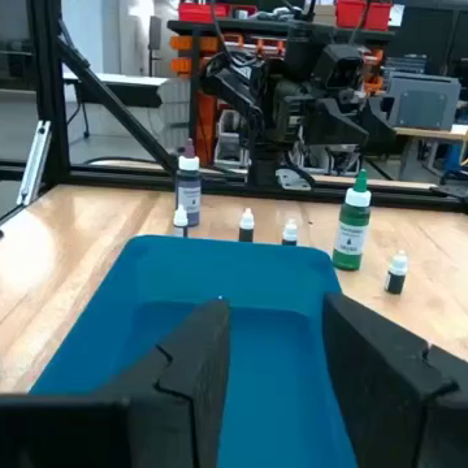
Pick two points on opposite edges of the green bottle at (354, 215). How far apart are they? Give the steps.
Real size ~ 12.2 cm
Edge pixels: (345, 270), (363, 170)
Size in pixels = sqrt((363 - 345)**2 + (270 - 170)**2) = 102 px
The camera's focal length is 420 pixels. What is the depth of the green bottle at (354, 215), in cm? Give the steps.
Depth = focal length * real size / size in pixels = 420 * 12.2 / 102 = 50.2 cm
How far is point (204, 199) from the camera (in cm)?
73.3
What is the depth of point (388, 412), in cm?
7.0
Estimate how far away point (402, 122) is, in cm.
211.8
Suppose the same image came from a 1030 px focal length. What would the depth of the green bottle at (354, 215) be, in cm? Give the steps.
Depth = focal length * real size / size in pixels = 1030 * 12.2 / 102 = 123.2 cm
